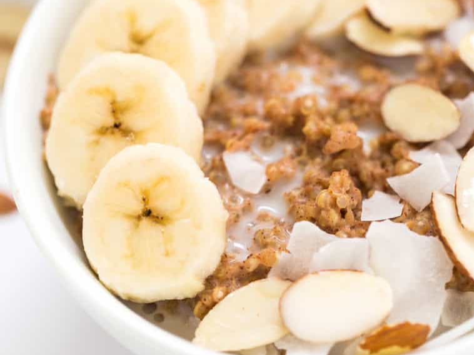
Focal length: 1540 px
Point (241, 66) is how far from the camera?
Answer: about 35.5 cm
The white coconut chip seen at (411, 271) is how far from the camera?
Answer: about 30.7 cm
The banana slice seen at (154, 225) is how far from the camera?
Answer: about 31.1 cm
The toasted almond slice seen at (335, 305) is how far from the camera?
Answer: about 30.0 cm
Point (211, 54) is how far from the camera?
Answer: about 33.9 cm
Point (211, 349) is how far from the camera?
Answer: about 30.0 cm
